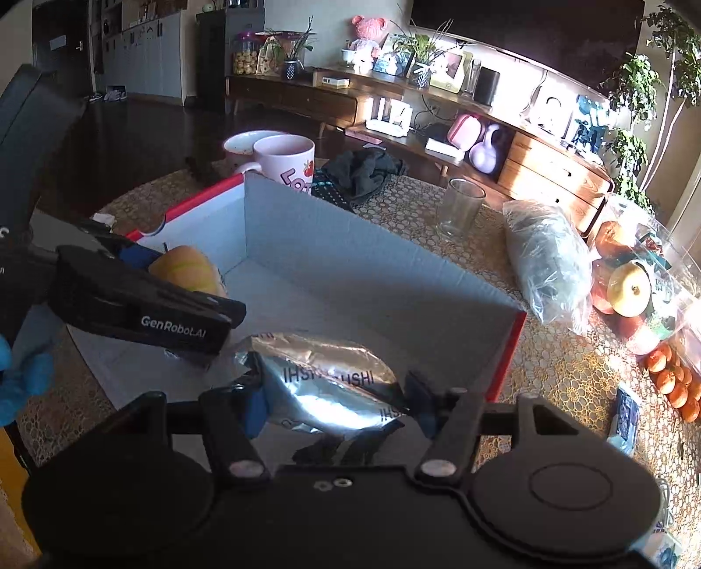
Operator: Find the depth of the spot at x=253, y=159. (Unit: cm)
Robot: approximately 37.5 cm
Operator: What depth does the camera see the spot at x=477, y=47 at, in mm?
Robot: approximately 1235 mm
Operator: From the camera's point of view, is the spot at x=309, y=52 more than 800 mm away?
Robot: yes
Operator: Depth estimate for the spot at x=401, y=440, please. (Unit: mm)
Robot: approximately 236 mm
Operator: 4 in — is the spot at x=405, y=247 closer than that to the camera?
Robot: no
